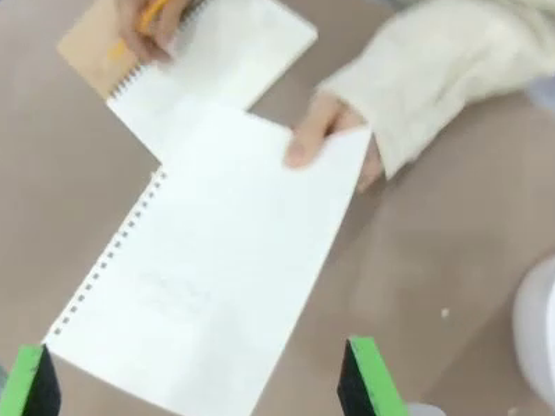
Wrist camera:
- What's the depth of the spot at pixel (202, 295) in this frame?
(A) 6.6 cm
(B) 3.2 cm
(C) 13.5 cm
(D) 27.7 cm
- (D) 27.7 cm
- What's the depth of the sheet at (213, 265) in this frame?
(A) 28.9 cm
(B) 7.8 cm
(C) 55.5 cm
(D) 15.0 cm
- (A) 28.9 cm
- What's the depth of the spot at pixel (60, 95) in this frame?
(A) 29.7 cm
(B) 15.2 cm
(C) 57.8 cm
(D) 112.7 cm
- (C) 57.8 cm
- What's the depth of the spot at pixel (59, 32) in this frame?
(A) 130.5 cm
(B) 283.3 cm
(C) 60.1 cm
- (C) 60.1 cm
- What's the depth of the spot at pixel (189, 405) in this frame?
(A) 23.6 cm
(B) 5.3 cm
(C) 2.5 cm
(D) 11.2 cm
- (A) 23.6 cm
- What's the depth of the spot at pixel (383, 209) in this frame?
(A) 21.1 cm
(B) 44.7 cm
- (B) 44.7 cm
